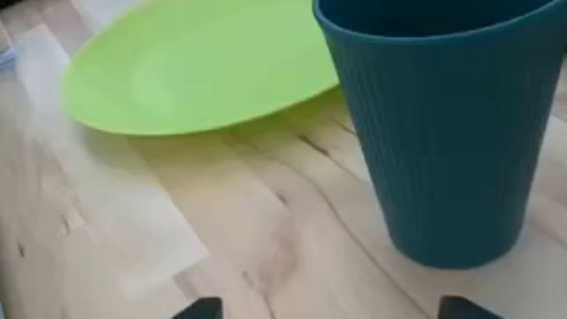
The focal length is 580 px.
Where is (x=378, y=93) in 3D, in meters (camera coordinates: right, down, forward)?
(0.029, -0.020, 0.178)

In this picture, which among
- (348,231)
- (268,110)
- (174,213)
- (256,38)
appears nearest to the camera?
(348,231)

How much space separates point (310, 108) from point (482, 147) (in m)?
0.171

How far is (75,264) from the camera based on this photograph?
0.281 m

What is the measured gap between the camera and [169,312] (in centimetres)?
24.3

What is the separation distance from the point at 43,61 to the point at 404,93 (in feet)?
1.344

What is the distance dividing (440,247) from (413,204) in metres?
0.024

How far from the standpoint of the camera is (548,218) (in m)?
0.238

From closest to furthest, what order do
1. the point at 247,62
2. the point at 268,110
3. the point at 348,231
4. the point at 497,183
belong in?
the point at 497,183
the point at 348,231
the point at 268,110
the point at 247,62

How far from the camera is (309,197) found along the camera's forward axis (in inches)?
11.11

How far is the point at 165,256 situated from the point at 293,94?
13.7cm

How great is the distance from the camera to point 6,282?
0.282 meters

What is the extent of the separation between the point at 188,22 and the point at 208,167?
207mm

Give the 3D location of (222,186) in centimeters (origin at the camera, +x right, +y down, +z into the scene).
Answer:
(-3.2, 1.5, 30.4)

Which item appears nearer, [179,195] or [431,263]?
[431,263]

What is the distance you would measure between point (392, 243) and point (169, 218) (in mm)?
116

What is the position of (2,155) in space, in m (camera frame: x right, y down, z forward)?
(-0.190, -0.003, 0.386)

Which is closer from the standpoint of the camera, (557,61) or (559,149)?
(557,61)

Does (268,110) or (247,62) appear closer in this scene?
(268,110)

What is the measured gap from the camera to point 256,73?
0.394m

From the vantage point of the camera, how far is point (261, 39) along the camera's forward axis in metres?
0.430

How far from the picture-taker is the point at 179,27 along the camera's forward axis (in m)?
0.486

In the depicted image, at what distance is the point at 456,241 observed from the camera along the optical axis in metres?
0.215
